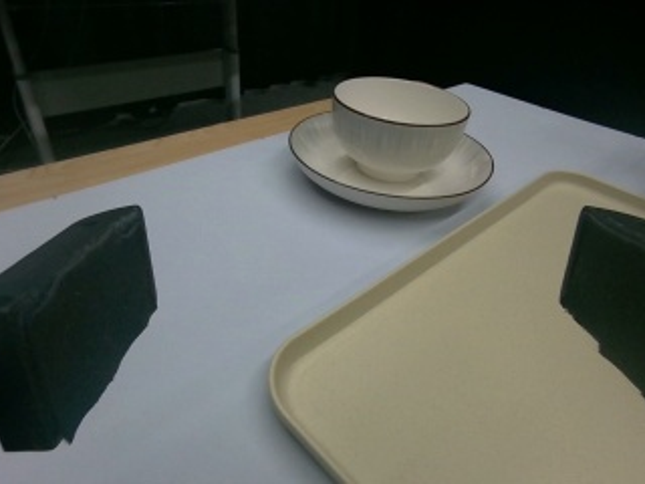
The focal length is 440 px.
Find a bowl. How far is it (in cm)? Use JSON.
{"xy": [404, 101], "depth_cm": 41.3}
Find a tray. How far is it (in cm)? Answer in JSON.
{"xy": [448, 384], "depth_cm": 22.5}
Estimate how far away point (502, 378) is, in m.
0.232
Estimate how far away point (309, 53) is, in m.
2.661
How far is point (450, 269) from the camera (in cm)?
30.3
